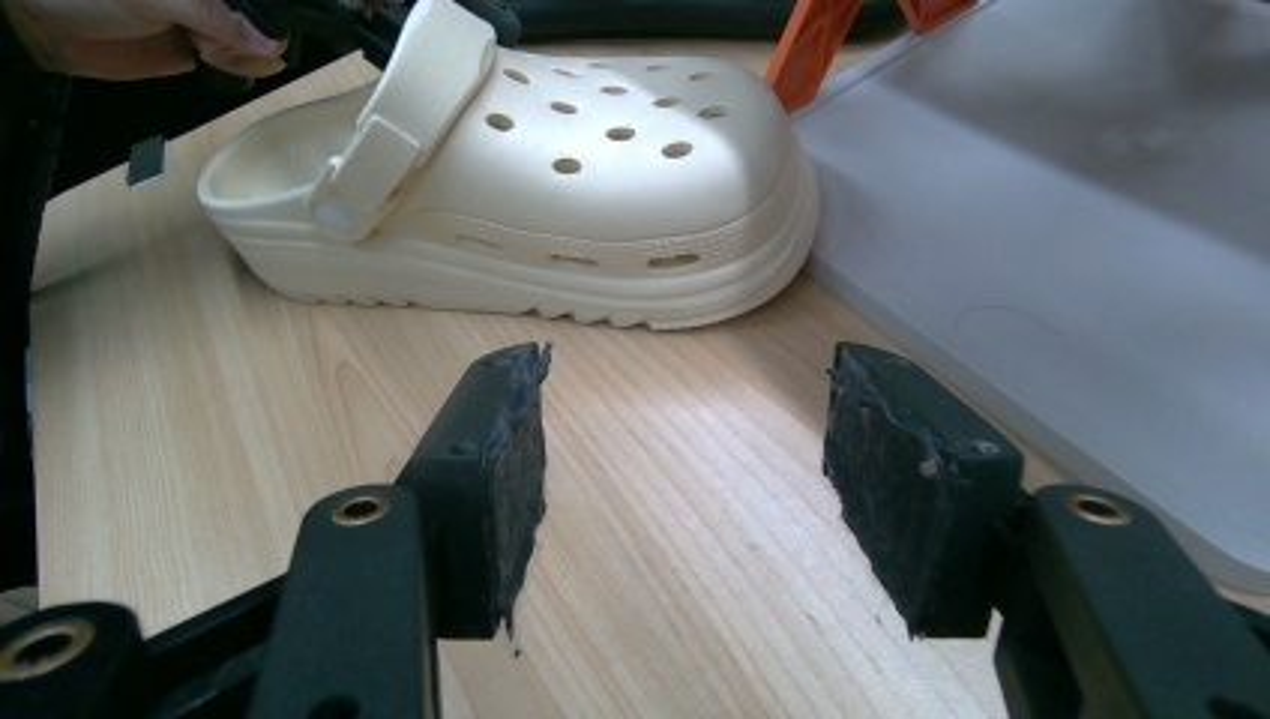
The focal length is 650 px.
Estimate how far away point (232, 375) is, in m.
0.276
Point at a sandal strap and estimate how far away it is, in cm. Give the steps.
Position in the image: (441, 55)
Edges: (368, 105), (436, 143)
Size in the image = √((436 − 368)² + (143 − 105)²) = 78 px
Real size ≈ 2.4 cm
Depth = focal length × real size / size in the image = 650 × 2.4 / 78 = 20.0 cm
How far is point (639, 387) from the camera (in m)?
0.235
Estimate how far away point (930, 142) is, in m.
0.272
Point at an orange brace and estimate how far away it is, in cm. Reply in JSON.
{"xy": [819, 43], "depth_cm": 27.7}
